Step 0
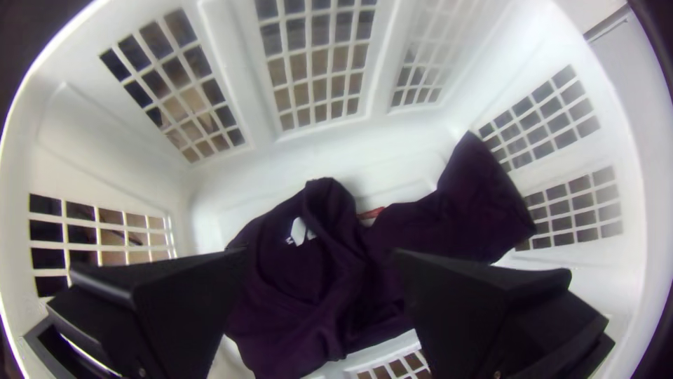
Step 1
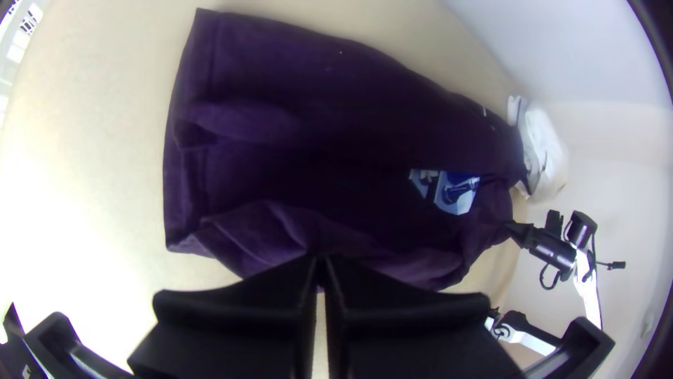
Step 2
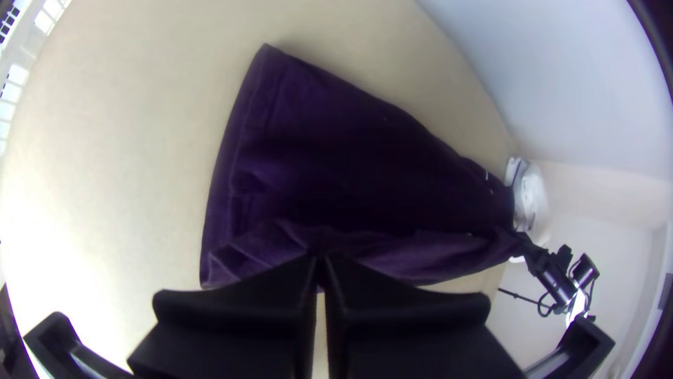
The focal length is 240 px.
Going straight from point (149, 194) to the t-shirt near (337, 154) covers 0.174 metres.
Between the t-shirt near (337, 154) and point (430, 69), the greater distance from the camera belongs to point (430, 69).
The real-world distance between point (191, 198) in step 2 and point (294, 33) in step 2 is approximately 0.186 metres.
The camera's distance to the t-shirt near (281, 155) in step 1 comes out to 0.209 metres.
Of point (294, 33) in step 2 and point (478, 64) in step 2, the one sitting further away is point (478, 64) in step 2.
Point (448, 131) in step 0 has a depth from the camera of 0.299 metres.
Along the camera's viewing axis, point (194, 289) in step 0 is 0.063 metres out.
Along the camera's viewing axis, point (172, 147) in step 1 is 0.171 metres out.
